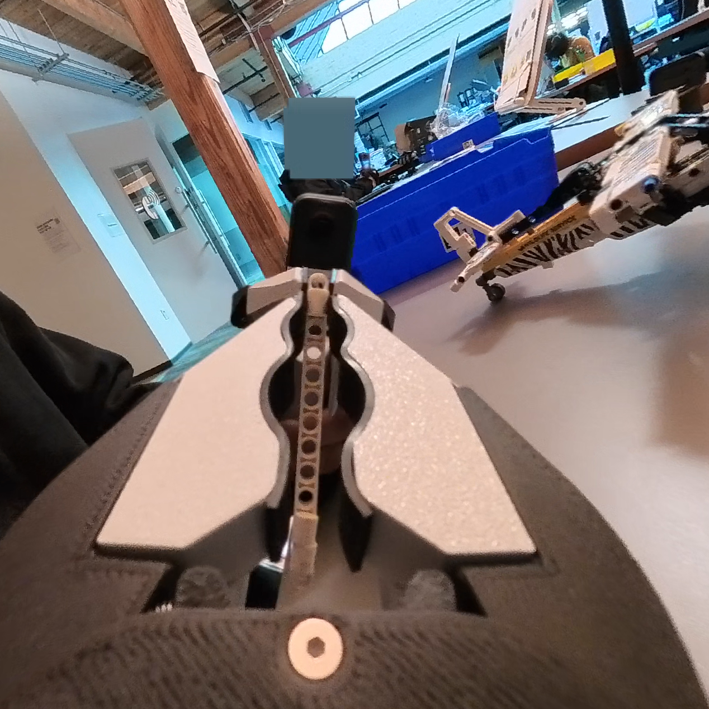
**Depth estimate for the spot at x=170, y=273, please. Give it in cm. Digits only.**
475.0

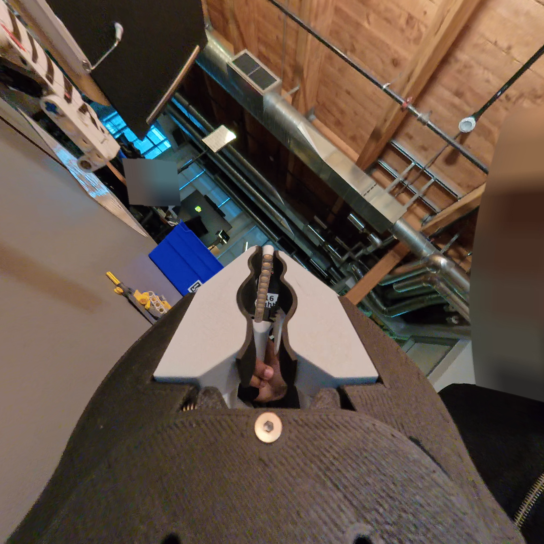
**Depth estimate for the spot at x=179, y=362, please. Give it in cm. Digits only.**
6.8

